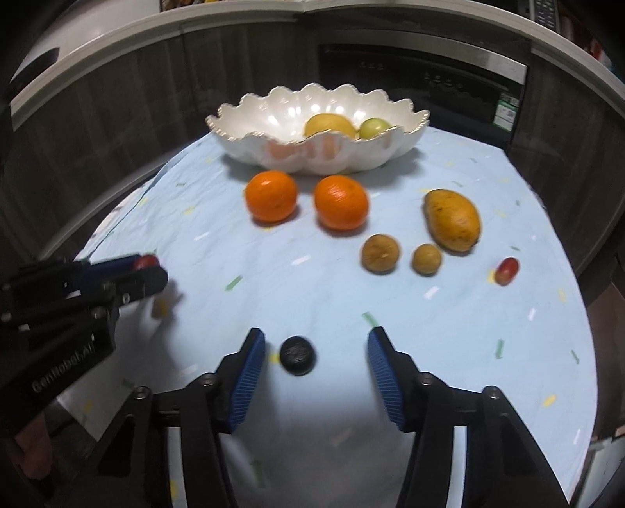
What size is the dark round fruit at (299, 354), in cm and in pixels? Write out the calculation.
Real span ≈ 2.0 cm
Opposite edges: (282, 367), (312, 345)
Span in the image = √((312 - 282)² + (367 - 345)²) = 37 px
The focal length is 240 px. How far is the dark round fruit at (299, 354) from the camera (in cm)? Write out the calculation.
Distance from the camera = focal length · real span / span in the image = 240 · 2.0 / 37 = 13.0 cm
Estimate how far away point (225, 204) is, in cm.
22.3
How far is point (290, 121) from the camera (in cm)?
34.0
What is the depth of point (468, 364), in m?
0.117
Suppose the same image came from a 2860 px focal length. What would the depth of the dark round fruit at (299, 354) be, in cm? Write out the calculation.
Distance from the camera = focal length · real span / span in the image = 2860 · 2.0 / 37 = 154.6 cm
